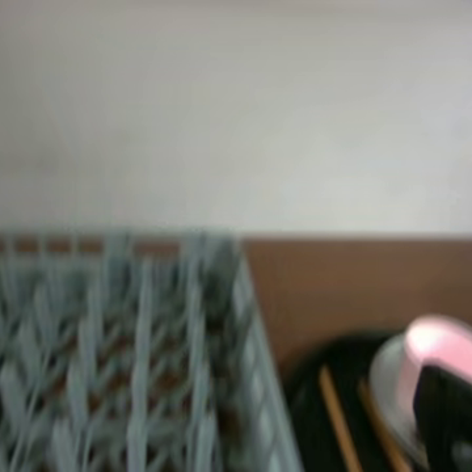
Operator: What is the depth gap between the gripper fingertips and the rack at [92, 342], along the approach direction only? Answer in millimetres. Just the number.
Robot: 274
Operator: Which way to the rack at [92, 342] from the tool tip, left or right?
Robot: left
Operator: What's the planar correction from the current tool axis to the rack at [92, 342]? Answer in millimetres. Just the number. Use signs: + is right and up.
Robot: (-121, -219)
